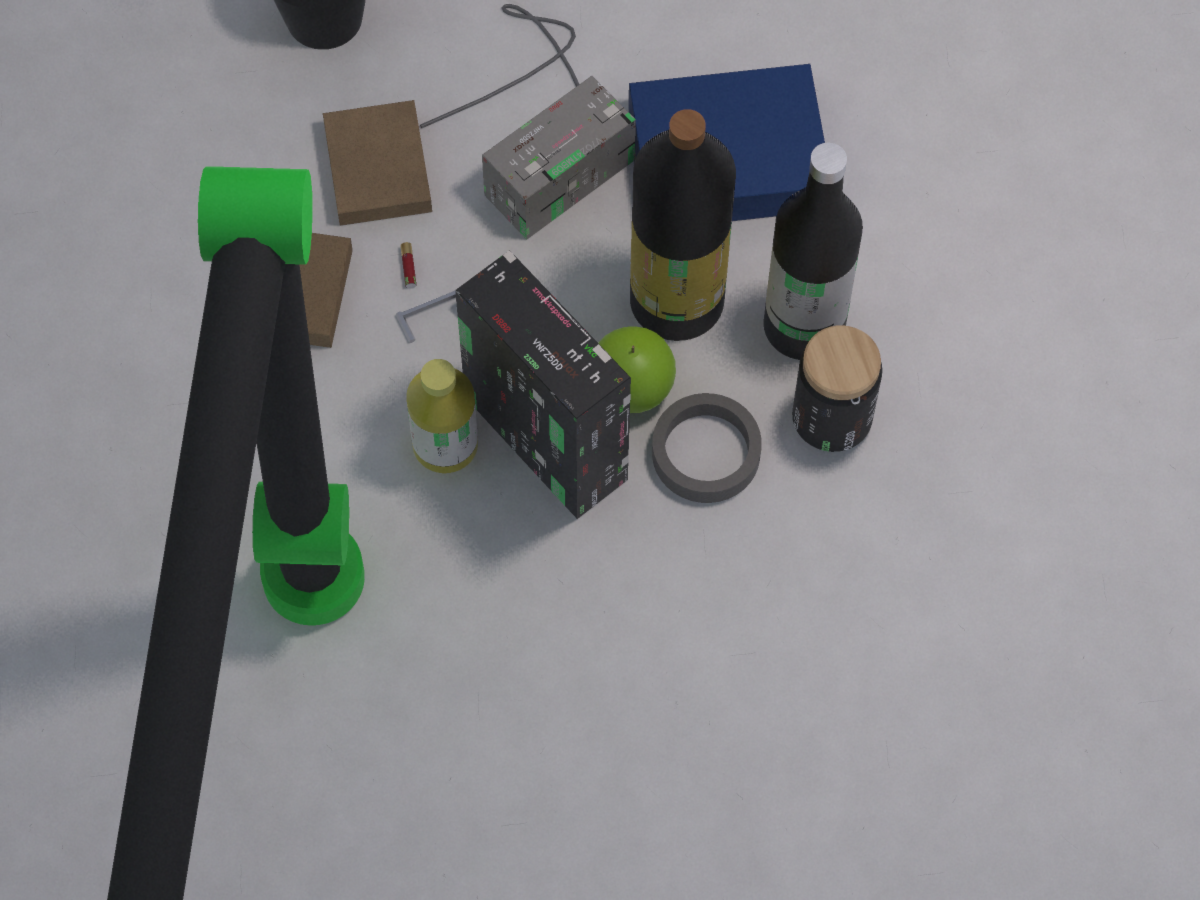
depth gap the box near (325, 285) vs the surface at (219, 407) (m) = 0.6
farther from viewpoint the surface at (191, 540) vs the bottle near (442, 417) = bottle near (442, 417)
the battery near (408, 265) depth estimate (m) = 2.7
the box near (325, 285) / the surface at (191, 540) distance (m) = 0.7
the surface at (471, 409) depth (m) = 2.5
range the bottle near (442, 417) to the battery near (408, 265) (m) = 0.2
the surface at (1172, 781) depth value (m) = 2.5
